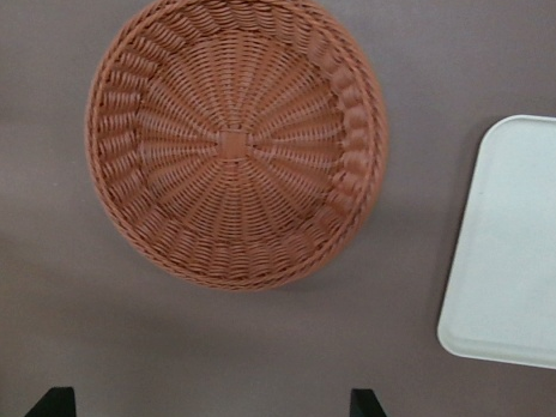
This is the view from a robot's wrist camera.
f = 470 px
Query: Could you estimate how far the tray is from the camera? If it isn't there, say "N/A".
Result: 19.6 inches
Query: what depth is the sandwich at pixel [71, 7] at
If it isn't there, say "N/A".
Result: N/A
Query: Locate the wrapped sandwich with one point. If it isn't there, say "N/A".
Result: N/A
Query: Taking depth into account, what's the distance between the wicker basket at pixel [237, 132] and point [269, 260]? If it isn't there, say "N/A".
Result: 5.4 inches
